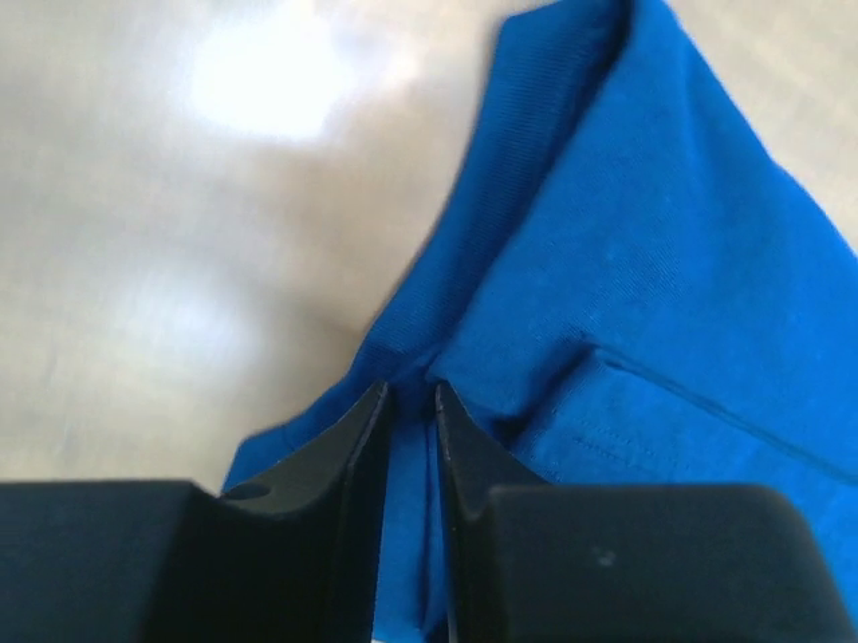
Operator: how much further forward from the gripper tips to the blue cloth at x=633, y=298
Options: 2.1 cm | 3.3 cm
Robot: 2.1 cm
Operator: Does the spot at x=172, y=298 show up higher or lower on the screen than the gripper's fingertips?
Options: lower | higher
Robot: higher
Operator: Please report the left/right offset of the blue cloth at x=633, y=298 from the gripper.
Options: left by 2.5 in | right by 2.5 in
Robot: right by 2.5 in
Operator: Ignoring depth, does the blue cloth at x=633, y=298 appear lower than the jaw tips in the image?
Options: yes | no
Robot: no
